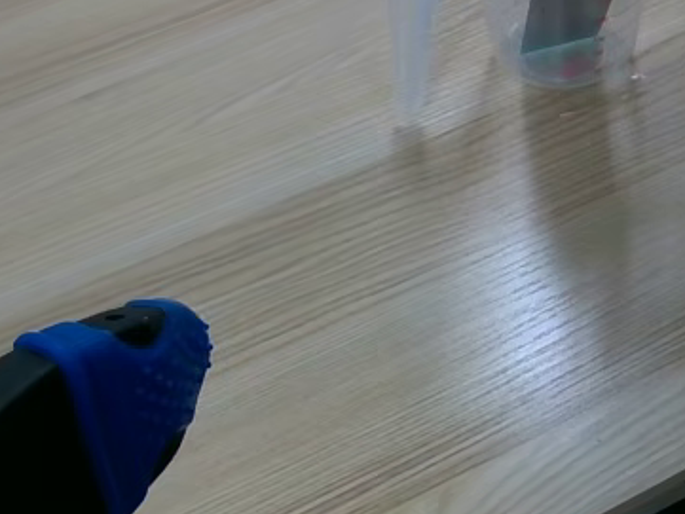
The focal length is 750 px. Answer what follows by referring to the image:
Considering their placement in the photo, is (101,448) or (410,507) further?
(410,507)

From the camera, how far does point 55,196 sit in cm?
41.0

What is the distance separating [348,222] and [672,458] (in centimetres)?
17.8

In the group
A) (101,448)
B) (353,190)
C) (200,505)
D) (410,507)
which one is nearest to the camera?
(101,448)

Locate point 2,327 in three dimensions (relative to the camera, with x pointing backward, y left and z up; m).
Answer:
(-0.364, 0.155, -0.033)

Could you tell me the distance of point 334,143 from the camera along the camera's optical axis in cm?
39.0

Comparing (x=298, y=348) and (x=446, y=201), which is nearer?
(x=298, y=348)

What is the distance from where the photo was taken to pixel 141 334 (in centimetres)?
10.1

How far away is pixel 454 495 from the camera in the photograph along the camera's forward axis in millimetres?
267

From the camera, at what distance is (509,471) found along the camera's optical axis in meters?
0.267

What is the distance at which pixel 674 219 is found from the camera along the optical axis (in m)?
0.316

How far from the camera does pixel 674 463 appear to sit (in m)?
0.254

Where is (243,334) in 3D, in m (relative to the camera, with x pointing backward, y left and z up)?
(-0.331, 0.042, -0.034)

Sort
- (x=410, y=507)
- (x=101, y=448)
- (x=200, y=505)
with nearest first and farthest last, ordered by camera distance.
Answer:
1. (x=101, y=448)
2. (x=410, y=507)
3. (x=200, y=505)

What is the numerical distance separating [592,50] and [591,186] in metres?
0.070

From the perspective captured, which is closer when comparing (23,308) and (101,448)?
(101,448)

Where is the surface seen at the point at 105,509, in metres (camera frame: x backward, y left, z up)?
(-0.096, 0.030, -0.032)

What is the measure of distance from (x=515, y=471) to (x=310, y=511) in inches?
3.06

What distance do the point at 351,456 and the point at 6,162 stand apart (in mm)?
269

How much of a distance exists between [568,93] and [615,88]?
0.079ft

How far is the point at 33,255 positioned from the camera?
0.387 m

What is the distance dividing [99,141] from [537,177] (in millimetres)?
238

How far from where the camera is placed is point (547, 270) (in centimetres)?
31.5
